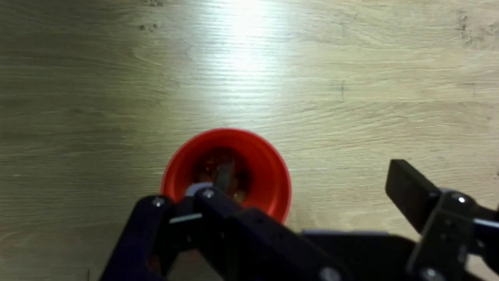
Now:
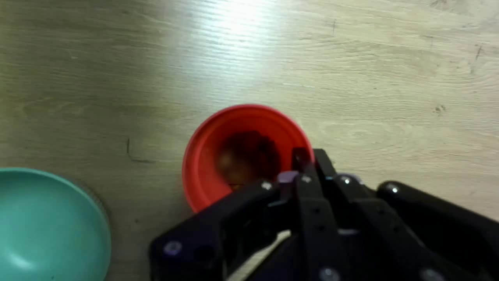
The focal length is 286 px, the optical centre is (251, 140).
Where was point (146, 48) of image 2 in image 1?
[106, 151]
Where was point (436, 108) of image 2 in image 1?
[497, 173]
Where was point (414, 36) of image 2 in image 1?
[450, 85]
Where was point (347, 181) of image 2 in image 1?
on the gripper
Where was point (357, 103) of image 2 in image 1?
hidden
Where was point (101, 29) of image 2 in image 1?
[49, 136]
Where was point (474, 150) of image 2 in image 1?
out of view
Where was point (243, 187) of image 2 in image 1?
on the gripper
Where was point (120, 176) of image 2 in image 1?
out of view
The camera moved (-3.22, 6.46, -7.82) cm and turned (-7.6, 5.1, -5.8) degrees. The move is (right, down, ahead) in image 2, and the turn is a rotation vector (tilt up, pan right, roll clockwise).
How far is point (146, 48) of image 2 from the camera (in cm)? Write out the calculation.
In image 1: (106, 151)
Lens distortion: small
Without the rotation = (106, 151) rotated by (7.6, -5.1, 5.8) degrees = (73, 96)
Shift in x = 73 - 146 = -73 px
Pixels from centre = 73 - 251 = -178 px
Depth = (focal length · move right - pixels from centre · move ahead) / shift = (286 · (-3.22) - (-178) · (-7.82)) / (-73) = (-920.92 - 1391.96) / (-73) = -2312.88 / (-73) = 31.7 cm
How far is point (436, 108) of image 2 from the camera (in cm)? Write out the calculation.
In image 1: (497, 173)
Lens distortion: small
Without the rotation = (497, 173) rotated by (7.6, -5.1, 5.8) degrees = (451, 156)
Shift in y = 156 - 108 = 48 px
Pixels from centre = 156 - 140 = 16 px
Depth = (focal length · move down - pixels from centre · move ahead) / shift = (286 · 6.46 - 16 · (-7.82)) / 48 = (1847.56 - (-125.12)) / 48 = 1972.68 / 48 = 41.1 cm
